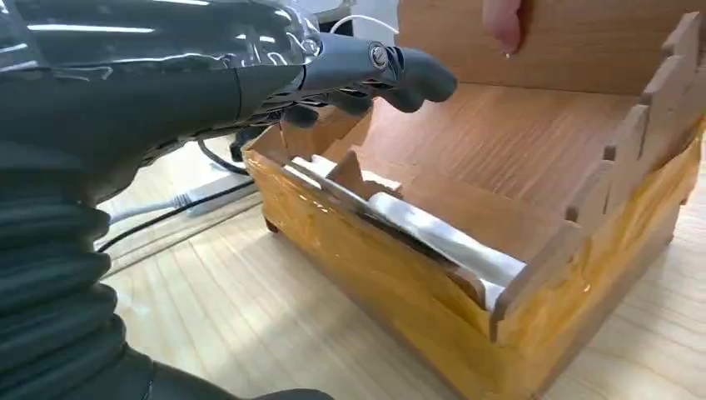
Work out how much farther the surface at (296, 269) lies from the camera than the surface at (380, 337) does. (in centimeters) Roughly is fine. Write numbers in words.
six centimetres
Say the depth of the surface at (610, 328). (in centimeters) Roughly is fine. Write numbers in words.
fifteen centimetres
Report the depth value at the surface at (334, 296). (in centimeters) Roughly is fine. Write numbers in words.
twenty centimetres
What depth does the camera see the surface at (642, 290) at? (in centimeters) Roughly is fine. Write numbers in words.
seventeen centimetres
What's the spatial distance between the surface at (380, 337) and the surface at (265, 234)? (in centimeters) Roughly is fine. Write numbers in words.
fourteen centimetres
